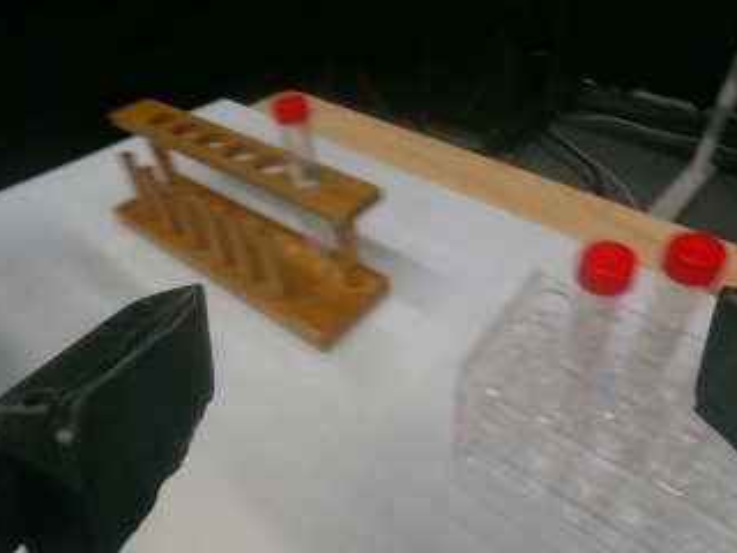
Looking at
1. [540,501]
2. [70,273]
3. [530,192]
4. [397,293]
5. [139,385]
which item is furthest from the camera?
[530,192]

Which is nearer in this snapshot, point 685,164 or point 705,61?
point 685,164

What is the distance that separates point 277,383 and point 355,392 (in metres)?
0.048

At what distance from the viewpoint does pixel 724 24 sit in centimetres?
160.5

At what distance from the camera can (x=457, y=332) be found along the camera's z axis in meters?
0.319

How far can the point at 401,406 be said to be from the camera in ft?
0.928

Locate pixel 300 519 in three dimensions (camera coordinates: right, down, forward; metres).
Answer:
(-0.032, 0.116, 0.242)

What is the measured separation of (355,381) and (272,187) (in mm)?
126

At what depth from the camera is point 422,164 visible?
51.4 centimetres

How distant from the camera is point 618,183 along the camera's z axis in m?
1.504

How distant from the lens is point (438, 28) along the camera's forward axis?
4.711 feet

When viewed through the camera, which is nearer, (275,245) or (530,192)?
(275,245)

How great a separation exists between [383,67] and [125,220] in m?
1.309

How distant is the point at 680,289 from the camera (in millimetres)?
177

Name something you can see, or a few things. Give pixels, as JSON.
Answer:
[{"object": "wooden rack", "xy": [249, 217]}, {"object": "clear rack", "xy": [606, 438]}]

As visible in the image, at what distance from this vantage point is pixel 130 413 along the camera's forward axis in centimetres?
6.7

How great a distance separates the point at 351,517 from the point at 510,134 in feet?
5.302

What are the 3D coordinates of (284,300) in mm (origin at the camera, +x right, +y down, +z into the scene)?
(-54, 16, 331)
